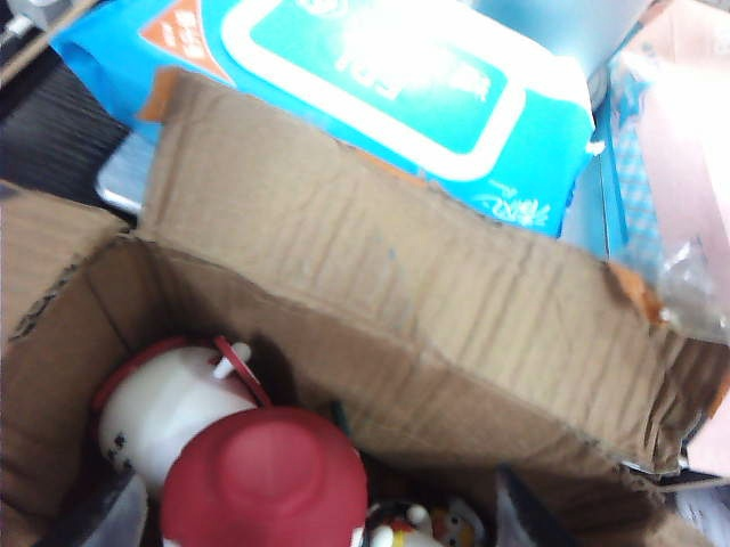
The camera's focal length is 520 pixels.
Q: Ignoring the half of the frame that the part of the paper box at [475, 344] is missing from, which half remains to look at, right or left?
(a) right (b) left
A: a
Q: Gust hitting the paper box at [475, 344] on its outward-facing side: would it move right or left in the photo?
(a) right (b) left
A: b
